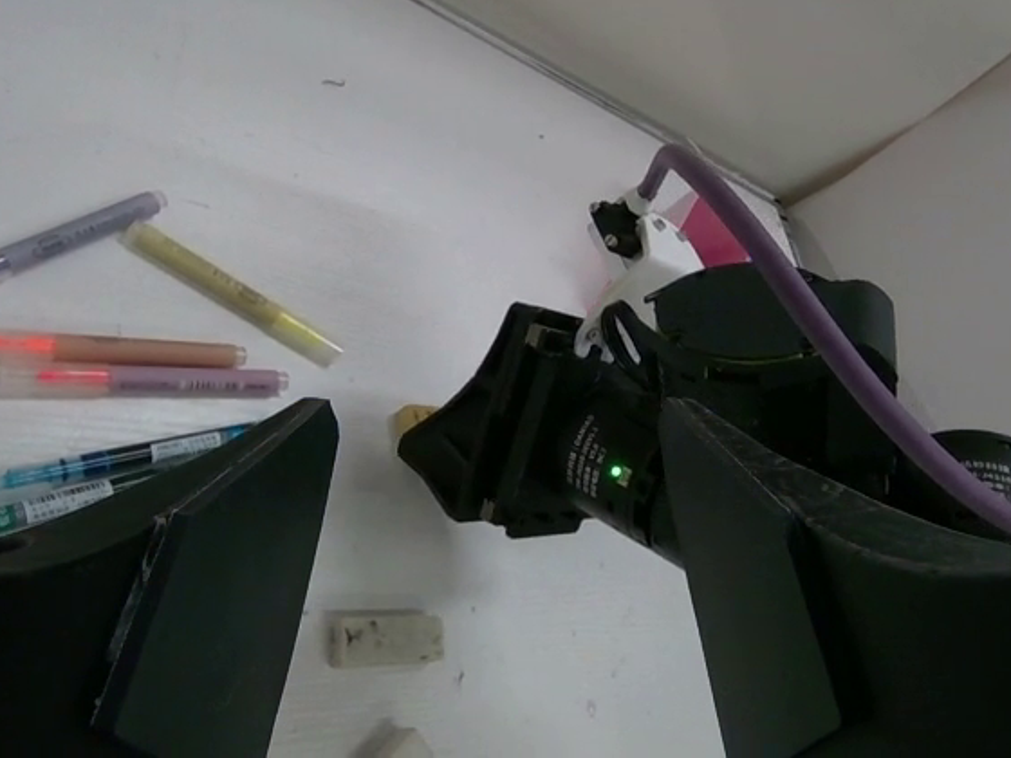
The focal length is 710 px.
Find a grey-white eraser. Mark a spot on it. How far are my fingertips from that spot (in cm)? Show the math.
Where the fingertips would meet: pixel (495, 412), depth ≈ 14.9 cm
Grey-white eraser: pixel (363, 639), depth ≈ 31.7 cm
Forward = object depth - fingertip depth = 31.7 - 14.9 = 16.8 cm
Right of the fingertips ≈ -6.6 cm
Down from the fingertips ≈ 12.1 cm
Total distance = √(forward² + right² + down²) = √(16.8² + (-6.6)² + 12.1²) = 21.7 cm
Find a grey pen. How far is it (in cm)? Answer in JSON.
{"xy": [26, 253], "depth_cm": 30.0}
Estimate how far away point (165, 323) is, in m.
0.33
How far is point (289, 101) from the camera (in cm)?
44.8
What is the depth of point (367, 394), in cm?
38.9
